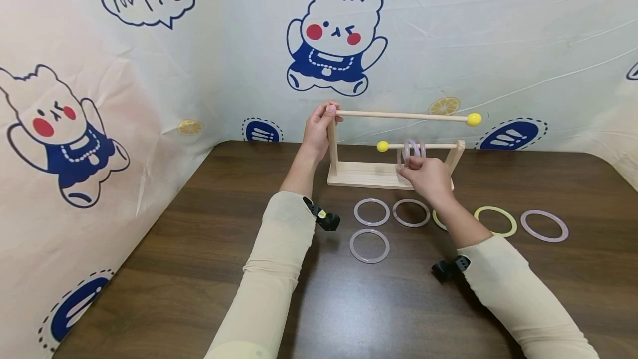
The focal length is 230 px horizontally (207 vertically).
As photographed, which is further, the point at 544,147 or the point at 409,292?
the point at 544,147

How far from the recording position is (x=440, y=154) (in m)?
0.597

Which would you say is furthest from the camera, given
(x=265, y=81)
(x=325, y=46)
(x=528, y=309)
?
(x=265, y=81)

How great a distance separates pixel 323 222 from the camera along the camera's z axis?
37.6 cm

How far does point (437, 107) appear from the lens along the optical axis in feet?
1.704

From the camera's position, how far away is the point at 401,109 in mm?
533

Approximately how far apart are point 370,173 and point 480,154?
1.023 feet

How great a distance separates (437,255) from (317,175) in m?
0.322

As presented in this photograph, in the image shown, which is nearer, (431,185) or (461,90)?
(431,185)

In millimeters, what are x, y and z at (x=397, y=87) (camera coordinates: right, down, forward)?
(145, -213, 491)

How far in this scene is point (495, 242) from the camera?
317 mm

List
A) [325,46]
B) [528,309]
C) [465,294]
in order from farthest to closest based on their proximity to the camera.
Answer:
1. [325,46]
2. [465,294]
3. [528,309]

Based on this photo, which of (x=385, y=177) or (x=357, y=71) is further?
(x=385, y=177)

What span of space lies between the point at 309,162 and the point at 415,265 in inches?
10.68

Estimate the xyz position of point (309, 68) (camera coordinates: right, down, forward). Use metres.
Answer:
(-0.038, -0.252, 0.482)

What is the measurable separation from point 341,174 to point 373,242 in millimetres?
194

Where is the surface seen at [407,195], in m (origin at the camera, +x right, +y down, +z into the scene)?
(0.174, 0.039, 0.510)

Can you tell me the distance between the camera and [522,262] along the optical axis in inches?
11.95

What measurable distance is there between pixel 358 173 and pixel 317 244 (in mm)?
210

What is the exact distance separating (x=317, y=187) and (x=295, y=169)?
0.576 ft

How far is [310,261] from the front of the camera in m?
0.426

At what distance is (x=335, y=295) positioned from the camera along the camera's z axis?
38.0 centimetres

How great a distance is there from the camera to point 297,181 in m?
0.383
